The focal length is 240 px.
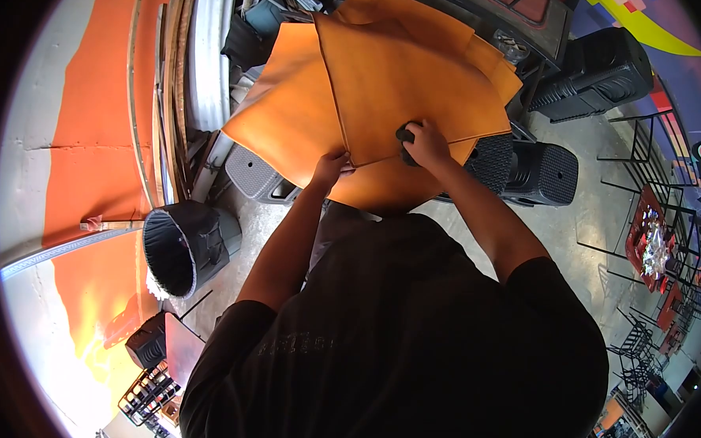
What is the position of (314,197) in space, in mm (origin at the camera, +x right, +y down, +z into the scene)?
(-80, -48, 544)

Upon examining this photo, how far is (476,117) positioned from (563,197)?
0.698m

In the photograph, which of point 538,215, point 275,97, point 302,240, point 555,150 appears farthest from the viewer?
point 538,215

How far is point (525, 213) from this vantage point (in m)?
1.304

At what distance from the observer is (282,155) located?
2.170ft

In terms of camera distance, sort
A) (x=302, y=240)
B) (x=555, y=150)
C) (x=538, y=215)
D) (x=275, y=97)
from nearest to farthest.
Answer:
1. (x=302, y=240)
2. (x=275, y=97)
3. (x=555, y=150)
4. (x=538, y=215)

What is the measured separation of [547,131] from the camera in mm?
1245

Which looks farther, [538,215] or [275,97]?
[538,215]

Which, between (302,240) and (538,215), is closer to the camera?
(302,240)

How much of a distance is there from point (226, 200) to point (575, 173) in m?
2.240

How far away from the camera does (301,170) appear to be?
65.7cm

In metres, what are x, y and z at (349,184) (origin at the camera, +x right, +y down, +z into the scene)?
(-0.003, -0.093, 0.668)

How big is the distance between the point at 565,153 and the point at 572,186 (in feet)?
0.547

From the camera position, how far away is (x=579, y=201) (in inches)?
49.46

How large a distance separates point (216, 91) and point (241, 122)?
3.135 ft

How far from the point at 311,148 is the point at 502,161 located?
0.579 metres

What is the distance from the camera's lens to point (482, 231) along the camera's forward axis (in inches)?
16.36

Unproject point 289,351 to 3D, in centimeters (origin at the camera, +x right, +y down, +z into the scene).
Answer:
(-6.1, 12.7, 20.4)

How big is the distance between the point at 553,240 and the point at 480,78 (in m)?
1.447

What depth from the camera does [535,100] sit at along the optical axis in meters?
1.146

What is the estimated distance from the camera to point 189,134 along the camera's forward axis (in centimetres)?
157.8

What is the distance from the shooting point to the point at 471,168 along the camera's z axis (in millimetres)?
669
